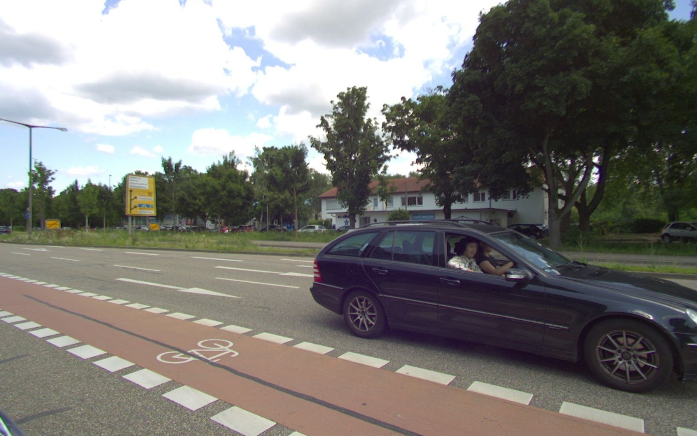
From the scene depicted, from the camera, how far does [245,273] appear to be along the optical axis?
1194 cm

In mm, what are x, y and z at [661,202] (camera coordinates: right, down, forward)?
(35625, -1678, 48701)

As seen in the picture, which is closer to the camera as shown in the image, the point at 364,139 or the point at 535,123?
the point at 535,123

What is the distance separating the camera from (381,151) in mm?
39263

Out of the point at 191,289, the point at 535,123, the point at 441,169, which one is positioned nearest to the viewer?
the point at 191,289

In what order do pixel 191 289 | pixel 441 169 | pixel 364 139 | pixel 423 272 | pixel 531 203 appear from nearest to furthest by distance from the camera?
pixel 423 272 → pixel 191 289 → pixel 441 169 → pixel 364 139 → pixel 531 203

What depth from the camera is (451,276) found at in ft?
15.0

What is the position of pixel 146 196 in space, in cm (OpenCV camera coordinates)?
(-2201, -228, 4375)

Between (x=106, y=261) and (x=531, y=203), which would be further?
(x=531, y=203)

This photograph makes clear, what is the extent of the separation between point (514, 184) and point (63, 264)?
22639 millimetres

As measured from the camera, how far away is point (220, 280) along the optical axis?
10290mm

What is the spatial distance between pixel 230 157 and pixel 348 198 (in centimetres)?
2068

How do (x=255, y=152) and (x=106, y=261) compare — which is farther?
(x=255, y=152)

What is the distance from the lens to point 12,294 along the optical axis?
28.2 ft

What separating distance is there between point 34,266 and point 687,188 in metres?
60.2

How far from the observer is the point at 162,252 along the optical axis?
2116 cm

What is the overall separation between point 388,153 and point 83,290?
33.0 m

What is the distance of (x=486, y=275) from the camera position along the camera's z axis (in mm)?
4385

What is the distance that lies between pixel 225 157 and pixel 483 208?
34471 millimetres

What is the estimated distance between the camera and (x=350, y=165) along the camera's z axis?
38933mm

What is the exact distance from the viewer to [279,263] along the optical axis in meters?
14.7

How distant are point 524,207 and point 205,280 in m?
48.1

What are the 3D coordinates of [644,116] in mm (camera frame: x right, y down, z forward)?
(13471, -4534, 19504)
